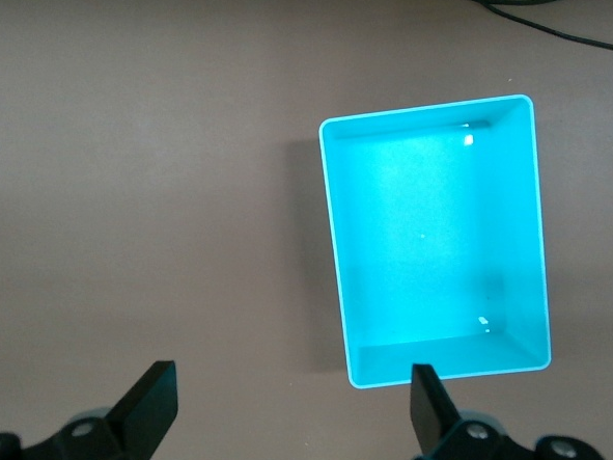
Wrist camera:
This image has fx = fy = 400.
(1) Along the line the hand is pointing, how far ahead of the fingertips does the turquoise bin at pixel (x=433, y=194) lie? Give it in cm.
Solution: About 39.7 cm along the axis.
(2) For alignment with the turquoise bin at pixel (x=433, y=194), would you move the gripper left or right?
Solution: Right, no doubt.
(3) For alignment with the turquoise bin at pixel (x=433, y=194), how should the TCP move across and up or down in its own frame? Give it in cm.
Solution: Shift 16.5 cm right and 5.8 cm up.
